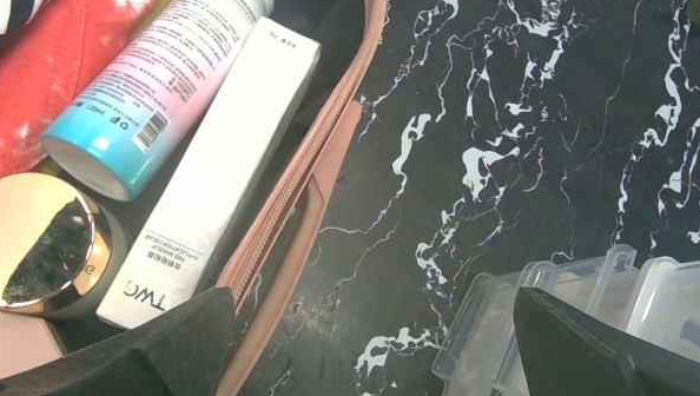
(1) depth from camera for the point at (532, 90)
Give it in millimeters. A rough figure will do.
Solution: 395 millimeters, roughly.
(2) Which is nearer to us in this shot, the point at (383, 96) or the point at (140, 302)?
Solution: Looks like the point at (140, 302).
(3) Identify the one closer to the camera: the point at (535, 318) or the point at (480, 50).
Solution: The point at (535, 318) is closer.
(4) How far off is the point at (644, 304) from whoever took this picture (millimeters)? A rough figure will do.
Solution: Depth: 206 millimeters.
